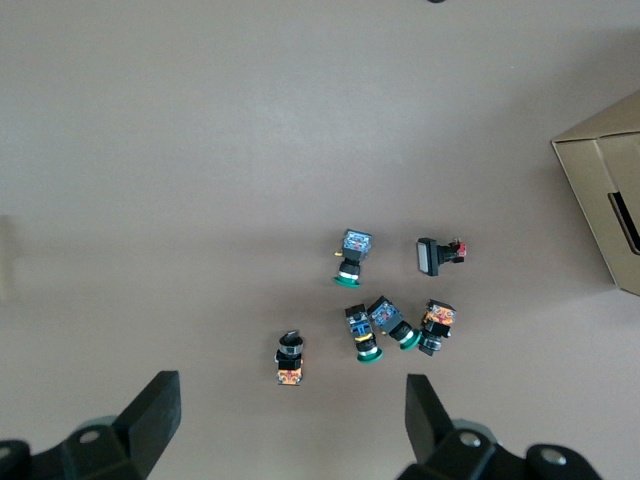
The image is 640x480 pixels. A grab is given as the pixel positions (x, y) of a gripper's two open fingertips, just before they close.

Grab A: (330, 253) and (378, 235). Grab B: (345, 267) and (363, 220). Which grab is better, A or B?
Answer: A

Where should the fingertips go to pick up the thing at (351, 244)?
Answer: [[333, 251], [371, 260]]

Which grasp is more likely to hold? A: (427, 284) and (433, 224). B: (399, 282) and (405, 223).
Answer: A

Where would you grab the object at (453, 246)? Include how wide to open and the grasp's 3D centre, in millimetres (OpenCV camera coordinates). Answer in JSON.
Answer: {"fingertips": [[430, 286], [444, 230]], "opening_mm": 84, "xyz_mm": [164, 24, 554]}

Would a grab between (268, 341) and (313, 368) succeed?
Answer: Yes

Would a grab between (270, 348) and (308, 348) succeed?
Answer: Yes

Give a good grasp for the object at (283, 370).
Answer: [[269, 355], [308, 356]]

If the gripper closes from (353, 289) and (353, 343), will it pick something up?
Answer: No

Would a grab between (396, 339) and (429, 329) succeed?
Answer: No

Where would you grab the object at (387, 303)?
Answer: [[390, 345], [397, 293]]

